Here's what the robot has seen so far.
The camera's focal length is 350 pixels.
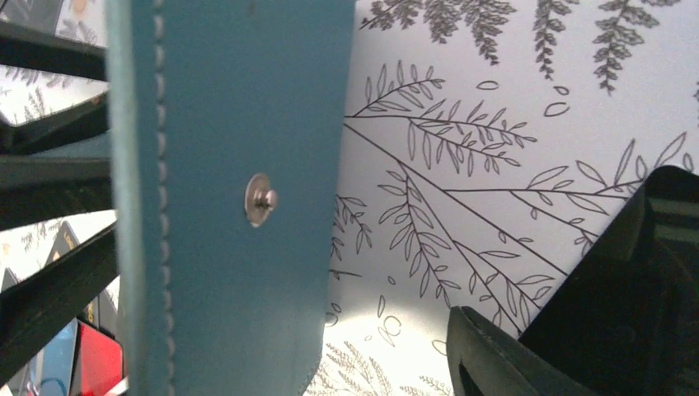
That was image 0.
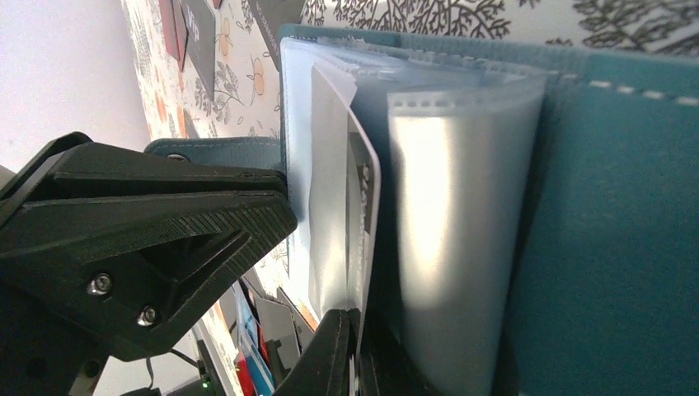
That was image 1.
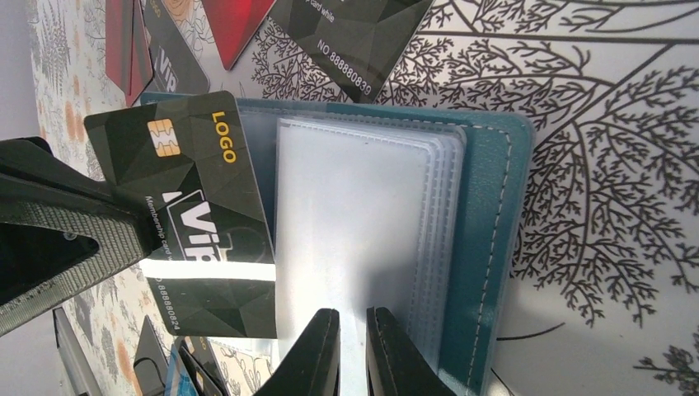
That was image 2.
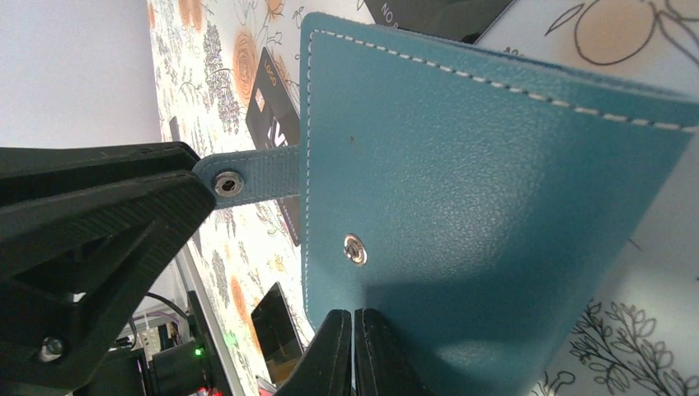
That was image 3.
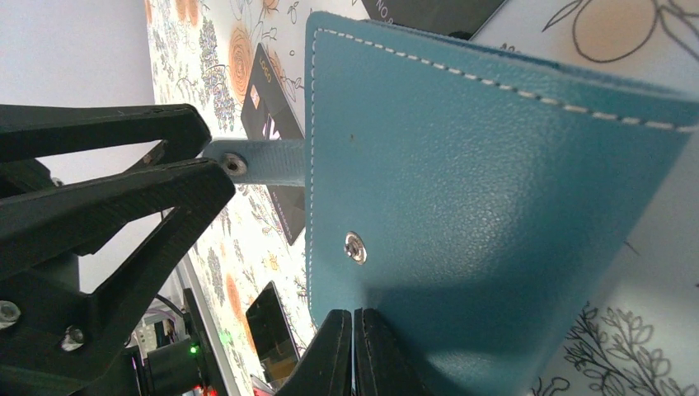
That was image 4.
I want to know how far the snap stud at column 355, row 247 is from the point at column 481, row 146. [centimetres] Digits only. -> 4.5
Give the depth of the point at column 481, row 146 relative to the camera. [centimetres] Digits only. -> 5.6
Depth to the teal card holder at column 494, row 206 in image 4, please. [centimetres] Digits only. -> 5.7
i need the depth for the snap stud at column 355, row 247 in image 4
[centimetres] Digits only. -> 9.1
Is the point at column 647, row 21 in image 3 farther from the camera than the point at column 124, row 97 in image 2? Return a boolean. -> False
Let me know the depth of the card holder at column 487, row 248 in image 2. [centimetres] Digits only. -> 8.0
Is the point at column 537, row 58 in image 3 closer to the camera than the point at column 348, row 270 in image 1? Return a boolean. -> True
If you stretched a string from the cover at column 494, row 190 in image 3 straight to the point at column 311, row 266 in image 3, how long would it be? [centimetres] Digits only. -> 7.2
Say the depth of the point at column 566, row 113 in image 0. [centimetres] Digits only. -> 8.1
